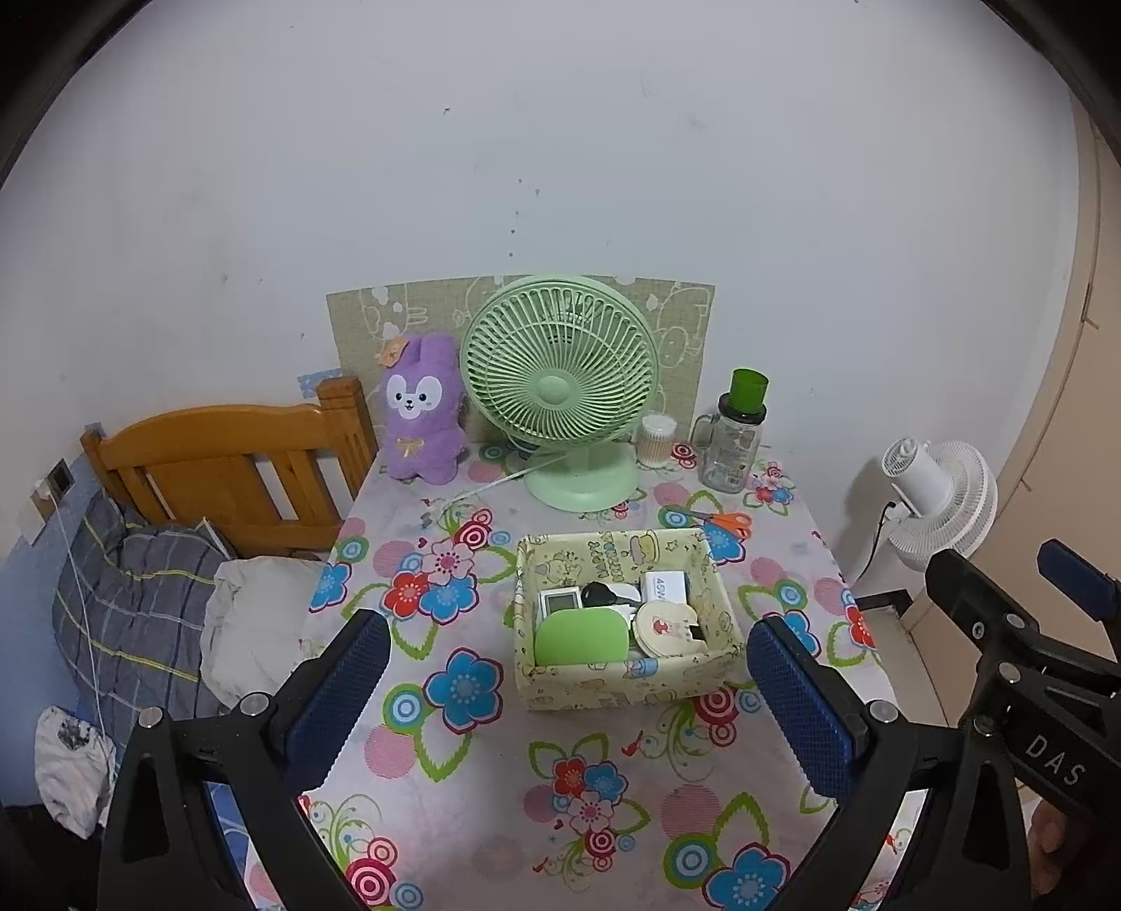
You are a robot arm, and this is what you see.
Which way would you flick the orange scissors, right or left from the camera's view, to widen its gap to the purple plush? -> Right
In a depth map from this camera where larger values mean farther, would the purple plush have a smaller value than the green fan? -> No
If a robot wrongly reported which side of the purple plush the orange scissors is on, what did it report, right or left? -> Left
Flicking between left and right images of a stereo camera here, which would appear to jump less: the green fan or the purple plush? -> The purple plush
If y increases upward from the bottom of the image, is the y of the green fan minus the y of the orange scissors positive or negative? -> Positive
If this image loads line by line from the top down, which of the green fan or the orange scissors appears on screen first? -> The green fan
